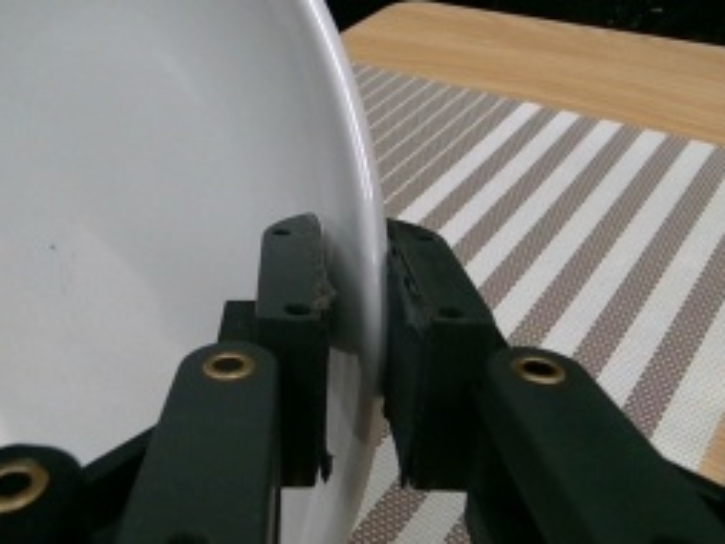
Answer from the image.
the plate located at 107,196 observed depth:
166 millimeters
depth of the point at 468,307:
78 millimeters
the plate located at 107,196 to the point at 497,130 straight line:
248 millimeters
